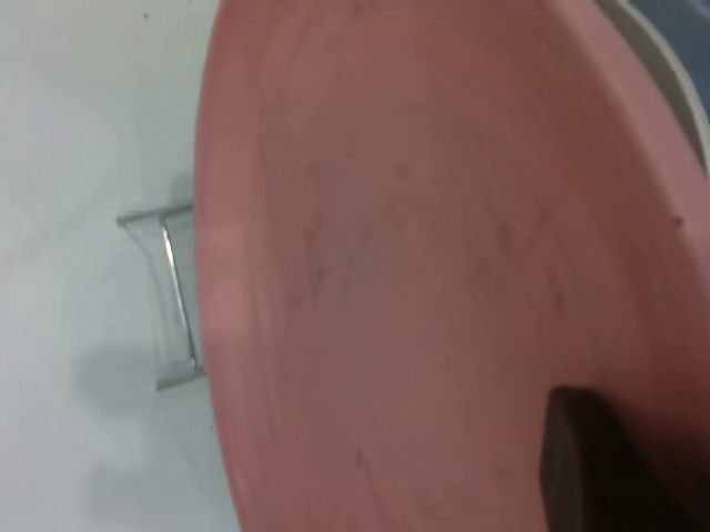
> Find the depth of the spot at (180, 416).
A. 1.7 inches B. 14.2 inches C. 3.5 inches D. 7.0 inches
B
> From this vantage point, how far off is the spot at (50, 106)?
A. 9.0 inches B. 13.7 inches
B
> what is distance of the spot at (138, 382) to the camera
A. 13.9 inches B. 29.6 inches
A
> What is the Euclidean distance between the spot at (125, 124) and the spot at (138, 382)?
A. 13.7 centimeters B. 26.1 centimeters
A
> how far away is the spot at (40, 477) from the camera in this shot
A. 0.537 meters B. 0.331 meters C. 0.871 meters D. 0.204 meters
B
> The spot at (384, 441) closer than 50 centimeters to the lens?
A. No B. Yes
B
